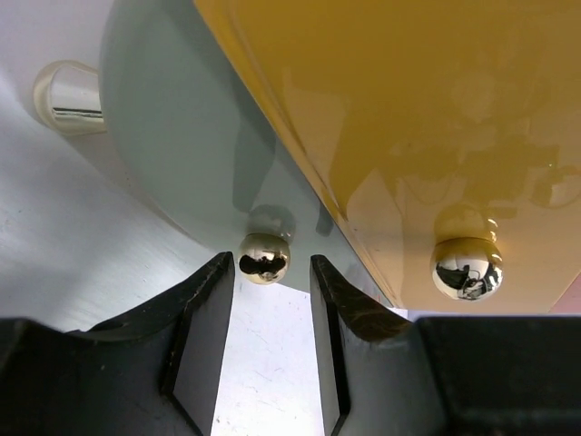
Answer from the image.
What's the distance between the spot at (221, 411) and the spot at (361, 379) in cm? 19.6 cm.
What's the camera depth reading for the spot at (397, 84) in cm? 6.6 cm.
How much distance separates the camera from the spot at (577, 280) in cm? 13.9 cm.
